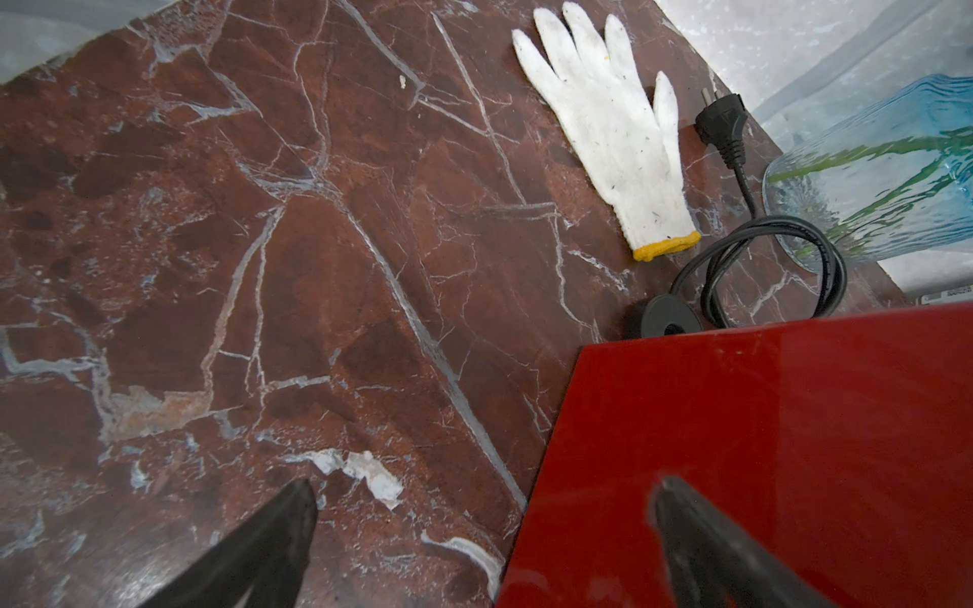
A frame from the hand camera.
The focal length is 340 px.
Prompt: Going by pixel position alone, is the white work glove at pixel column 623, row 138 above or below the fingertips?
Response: above

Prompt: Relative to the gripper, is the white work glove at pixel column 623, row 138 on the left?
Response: no

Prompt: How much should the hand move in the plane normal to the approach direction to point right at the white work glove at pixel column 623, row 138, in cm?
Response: 11.0 to the right and 7.5 up

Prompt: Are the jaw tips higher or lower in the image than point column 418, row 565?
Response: higher

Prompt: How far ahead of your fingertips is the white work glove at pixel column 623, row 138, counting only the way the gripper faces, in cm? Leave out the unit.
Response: 23.1

